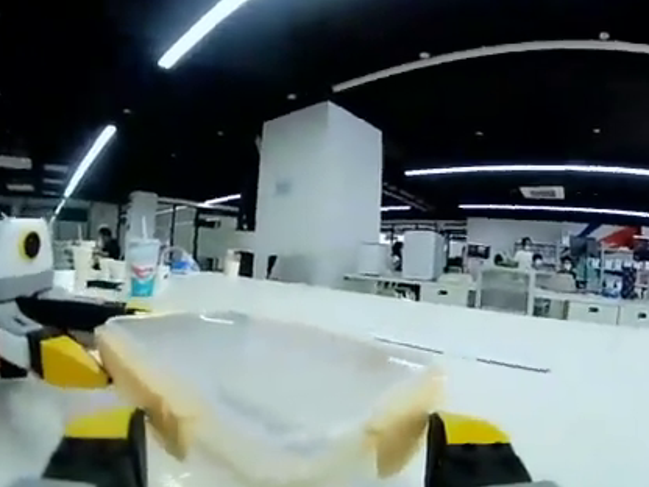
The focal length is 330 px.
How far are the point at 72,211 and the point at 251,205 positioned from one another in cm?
376.6

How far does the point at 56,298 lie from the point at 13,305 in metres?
0.050

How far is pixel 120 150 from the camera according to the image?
450.4cm

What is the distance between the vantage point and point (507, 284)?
6.817 feet

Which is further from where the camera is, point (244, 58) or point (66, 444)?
point (244, 58)

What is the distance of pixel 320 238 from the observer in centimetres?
328.2

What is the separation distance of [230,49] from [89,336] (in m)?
3.209

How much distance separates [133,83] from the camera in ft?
9.738

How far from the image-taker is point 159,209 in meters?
5.474

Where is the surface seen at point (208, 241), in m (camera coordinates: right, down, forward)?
(-1.847, -0.055, 5.031)

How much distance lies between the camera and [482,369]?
15.93 inches

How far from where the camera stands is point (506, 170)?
4800 mm

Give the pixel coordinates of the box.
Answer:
[265, 409]

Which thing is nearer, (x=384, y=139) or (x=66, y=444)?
(x=66, y=444)

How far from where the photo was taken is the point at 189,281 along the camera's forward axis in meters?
1.308

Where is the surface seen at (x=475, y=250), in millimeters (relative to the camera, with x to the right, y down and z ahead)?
(2675, 75, 5403)

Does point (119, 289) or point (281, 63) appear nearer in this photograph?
point (119, 289)

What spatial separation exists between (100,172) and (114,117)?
2047mm
